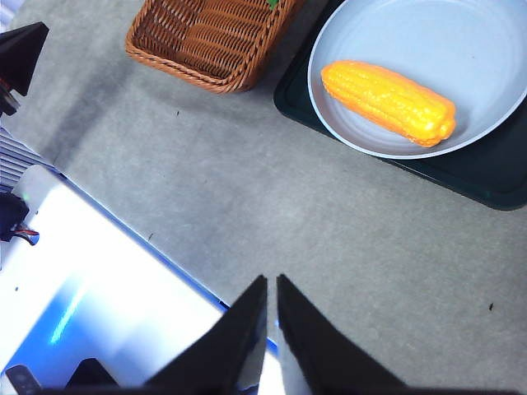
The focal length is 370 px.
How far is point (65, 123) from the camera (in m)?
0.555
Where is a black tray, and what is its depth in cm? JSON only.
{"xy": [486, 170], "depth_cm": 31.1}
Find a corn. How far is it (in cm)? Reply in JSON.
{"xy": [401, 106], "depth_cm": 31.1}
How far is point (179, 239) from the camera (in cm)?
41.6
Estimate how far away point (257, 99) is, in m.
0.430
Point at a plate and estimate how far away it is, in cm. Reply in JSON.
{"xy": [462, 48], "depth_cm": 34.3}
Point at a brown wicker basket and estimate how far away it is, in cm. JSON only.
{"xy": [215, 44], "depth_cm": 46.2}
